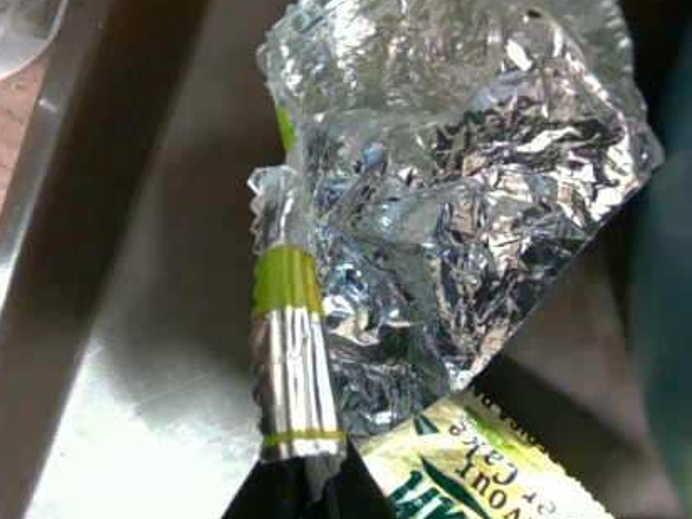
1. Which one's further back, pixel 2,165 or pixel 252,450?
pixel 252,450
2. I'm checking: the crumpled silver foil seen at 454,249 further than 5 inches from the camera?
no
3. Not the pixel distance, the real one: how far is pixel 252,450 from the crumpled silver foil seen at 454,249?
approximately 2.3 inches
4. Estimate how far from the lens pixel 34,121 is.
approximately 3.3 inches
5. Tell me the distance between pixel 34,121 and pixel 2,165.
approximately 0.4 inches
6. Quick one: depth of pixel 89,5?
approximately 3.1 inches
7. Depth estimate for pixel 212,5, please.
approximately 3.3 inches
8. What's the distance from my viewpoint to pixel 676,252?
approximately 3.0 inches
